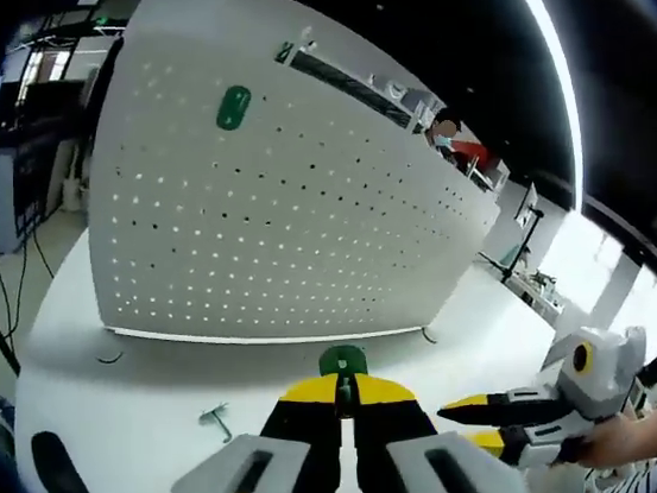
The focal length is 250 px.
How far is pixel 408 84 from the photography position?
2782 millimetres

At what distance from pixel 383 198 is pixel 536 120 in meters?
3.572

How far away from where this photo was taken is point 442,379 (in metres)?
0.446

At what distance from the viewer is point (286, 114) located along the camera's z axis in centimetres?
22.8

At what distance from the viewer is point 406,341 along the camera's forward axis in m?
0.534

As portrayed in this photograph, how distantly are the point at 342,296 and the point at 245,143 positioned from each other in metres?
0.277

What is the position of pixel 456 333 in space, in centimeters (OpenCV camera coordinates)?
(38.7, 26.2, 65.6)

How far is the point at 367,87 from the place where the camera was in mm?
2108

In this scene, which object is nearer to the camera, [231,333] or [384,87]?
[231,333]

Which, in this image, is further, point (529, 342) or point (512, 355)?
point (529, 342)

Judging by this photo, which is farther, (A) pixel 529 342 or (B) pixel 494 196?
(B) pixel 494 196

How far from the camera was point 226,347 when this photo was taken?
340 millimetres

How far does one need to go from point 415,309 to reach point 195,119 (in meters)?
0.541

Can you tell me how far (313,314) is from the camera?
39.5 cm

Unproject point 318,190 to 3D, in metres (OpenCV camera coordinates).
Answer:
(-0.012, -0.065, 0.289)

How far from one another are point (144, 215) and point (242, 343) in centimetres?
24.4

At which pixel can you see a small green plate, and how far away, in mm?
(343, 361), 116 mm

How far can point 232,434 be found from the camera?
22.0 cm
